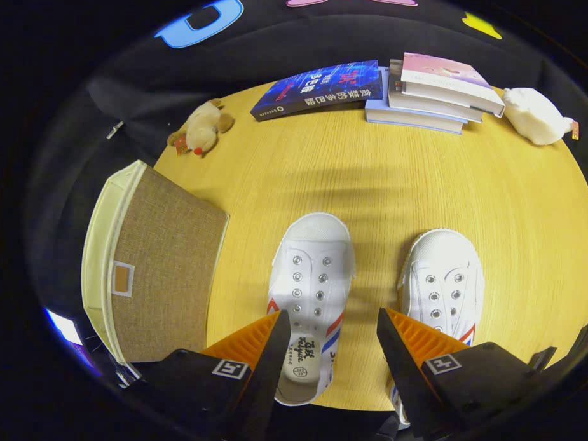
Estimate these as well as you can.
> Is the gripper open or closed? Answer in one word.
Open
> nearer the camera? the spot at (245, 162) or the spot at (378, 354)
The spot at (378, 354)
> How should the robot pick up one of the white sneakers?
Grip it gently by the sides or the edge of its opening and lift it without crushing the fabric.
> Guess how far the spot at (312, 129) is from the lens.
340 millimeters
> Given the spot at (351, 143) and the spot at (175, 140), return the one closer to the camera.
The spot at (351, 143)
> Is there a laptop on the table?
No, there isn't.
> Compute the depth of the spot at (166, 268) in camera coordinates.
215 millimeters
